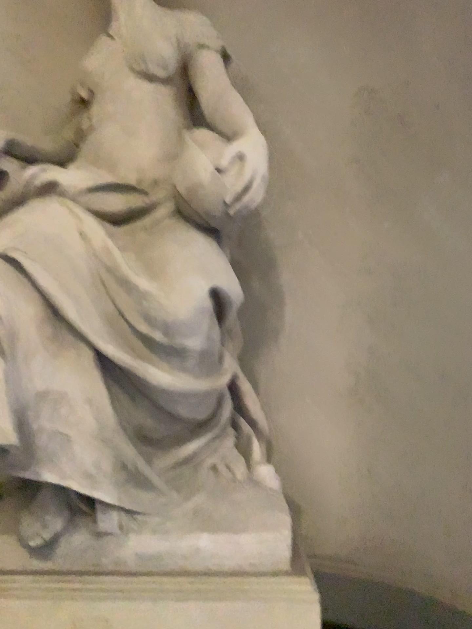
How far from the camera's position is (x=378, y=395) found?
2611 millimetres

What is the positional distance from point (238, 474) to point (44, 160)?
1.99 metres

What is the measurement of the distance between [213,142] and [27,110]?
1670 mm

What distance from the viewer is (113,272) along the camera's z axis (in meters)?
1.87

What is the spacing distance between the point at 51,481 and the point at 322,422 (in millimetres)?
1468

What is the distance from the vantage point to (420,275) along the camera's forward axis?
8.13ft

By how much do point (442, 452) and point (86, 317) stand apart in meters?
1.65

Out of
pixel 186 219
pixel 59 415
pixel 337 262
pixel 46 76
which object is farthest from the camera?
pixel 46 76

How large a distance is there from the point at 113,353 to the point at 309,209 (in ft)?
5.19

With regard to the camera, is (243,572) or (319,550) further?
(319,550)

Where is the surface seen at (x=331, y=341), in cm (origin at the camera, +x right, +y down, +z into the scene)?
(50, 15, 279)

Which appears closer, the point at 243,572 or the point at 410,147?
the point at 243,572

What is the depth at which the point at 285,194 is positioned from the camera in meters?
3.00

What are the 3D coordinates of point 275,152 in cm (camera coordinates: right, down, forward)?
(22, -93, 305)

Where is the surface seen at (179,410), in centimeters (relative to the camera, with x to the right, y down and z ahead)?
(-23, 39, 210)

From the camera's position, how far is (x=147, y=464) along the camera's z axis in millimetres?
2041

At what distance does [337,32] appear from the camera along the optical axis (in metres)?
2.94

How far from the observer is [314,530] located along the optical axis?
2.74 m

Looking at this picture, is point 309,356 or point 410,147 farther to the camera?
point 309,356

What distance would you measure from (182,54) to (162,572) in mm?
2306

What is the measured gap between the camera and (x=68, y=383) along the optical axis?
1796 millimetres

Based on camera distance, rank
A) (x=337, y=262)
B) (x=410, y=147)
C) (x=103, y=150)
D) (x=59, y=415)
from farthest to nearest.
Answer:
(x=337, y=262)
(x=410, y=147)
(x=103, y=150)
(x=59, y=415)

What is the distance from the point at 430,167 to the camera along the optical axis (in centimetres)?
247
